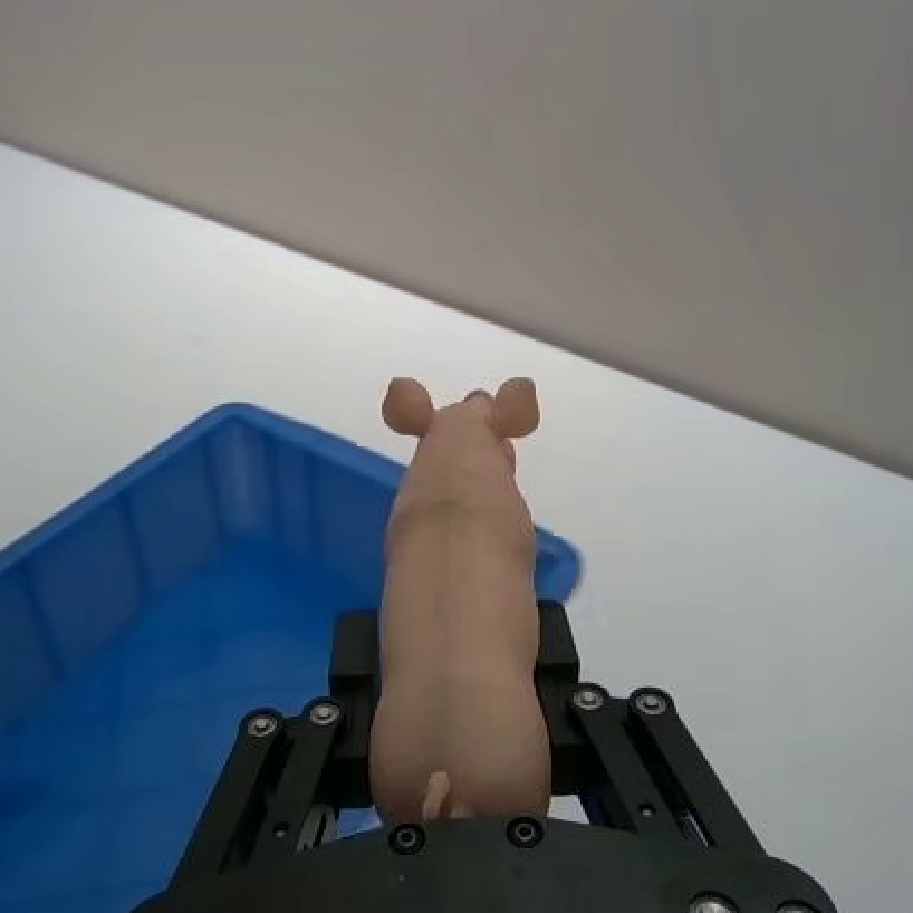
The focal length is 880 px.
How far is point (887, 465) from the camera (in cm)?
49.2
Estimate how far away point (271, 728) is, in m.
0.14
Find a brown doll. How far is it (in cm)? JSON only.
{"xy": [460, 735], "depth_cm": 13.4}
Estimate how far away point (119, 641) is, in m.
0.36
